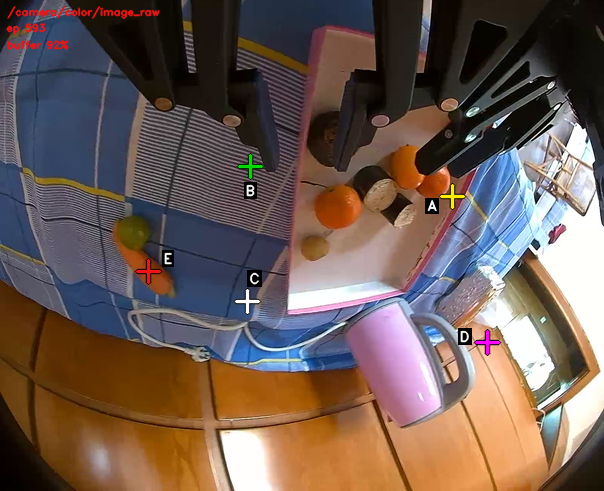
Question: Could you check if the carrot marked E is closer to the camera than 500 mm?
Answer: yes

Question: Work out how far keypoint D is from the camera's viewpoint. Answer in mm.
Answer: 850

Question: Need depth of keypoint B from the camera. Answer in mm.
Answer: 181

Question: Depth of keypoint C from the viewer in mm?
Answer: 286

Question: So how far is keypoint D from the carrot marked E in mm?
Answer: 1435

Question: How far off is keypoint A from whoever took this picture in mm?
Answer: 232

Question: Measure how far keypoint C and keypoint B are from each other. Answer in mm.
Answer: 183

